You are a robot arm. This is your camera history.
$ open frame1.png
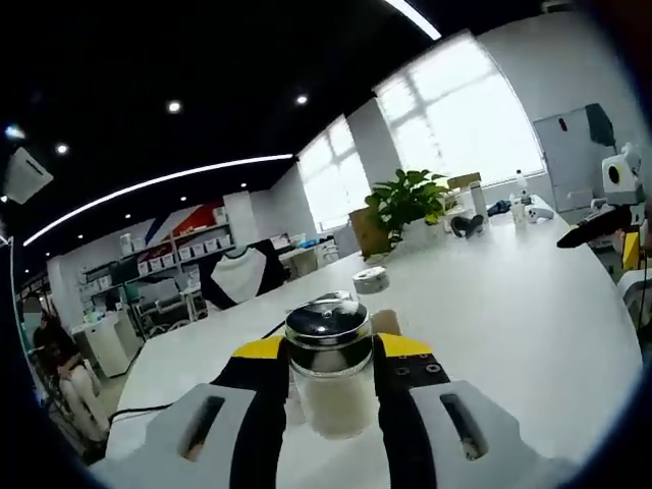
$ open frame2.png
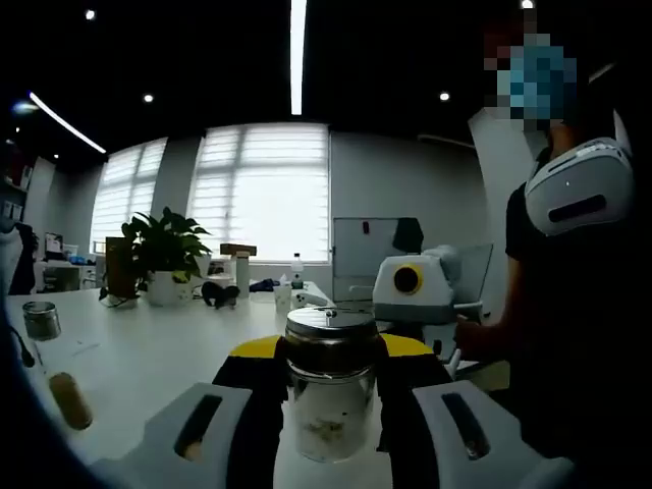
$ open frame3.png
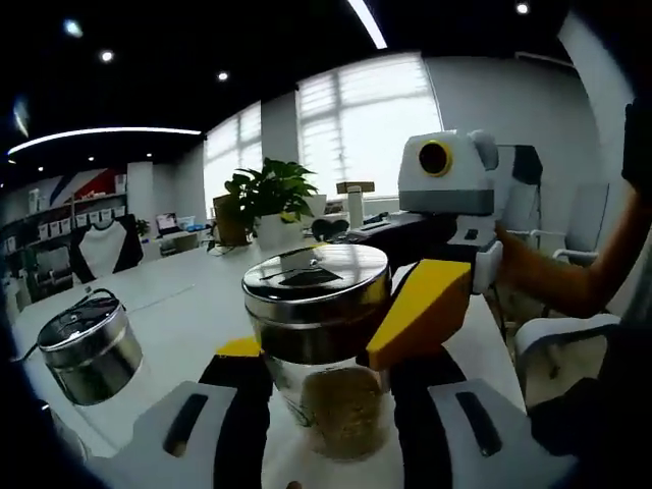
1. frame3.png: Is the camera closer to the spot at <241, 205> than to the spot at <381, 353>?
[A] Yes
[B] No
B
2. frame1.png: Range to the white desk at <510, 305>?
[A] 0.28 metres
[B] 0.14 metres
A
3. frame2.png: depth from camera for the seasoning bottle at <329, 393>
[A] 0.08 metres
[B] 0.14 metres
A
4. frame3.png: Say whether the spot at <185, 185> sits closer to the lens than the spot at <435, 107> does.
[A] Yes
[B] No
B
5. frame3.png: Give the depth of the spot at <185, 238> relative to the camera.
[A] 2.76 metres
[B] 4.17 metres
A
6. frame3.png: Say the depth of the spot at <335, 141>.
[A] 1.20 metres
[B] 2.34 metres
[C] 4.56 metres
B
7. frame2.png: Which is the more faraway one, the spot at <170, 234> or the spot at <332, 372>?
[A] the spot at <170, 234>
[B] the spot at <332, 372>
A
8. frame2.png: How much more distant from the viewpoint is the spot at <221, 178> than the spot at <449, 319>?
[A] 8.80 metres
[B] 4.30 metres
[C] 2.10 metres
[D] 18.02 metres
C
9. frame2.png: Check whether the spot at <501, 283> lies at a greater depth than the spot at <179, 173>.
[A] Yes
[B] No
B
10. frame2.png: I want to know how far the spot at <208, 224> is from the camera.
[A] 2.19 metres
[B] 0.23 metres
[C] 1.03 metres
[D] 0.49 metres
A
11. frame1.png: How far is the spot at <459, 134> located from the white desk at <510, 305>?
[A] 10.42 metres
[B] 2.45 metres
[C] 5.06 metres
B
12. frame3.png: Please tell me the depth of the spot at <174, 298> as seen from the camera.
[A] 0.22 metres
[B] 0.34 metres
B
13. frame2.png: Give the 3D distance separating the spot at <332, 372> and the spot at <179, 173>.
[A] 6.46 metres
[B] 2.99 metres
B
